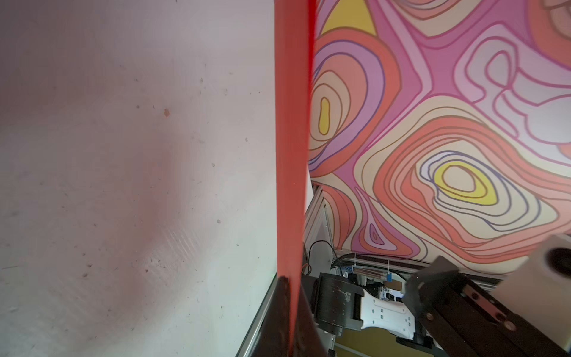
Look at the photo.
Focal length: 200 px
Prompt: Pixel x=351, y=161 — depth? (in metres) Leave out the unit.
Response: 0.572

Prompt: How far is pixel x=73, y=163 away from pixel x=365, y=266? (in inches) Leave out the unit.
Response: 31.6

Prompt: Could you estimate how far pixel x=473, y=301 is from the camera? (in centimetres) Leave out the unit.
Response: 20.3

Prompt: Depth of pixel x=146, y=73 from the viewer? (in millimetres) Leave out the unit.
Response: 189

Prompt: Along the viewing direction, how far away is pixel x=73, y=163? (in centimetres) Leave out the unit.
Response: 14.5

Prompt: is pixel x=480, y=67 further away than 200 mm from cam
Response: yep

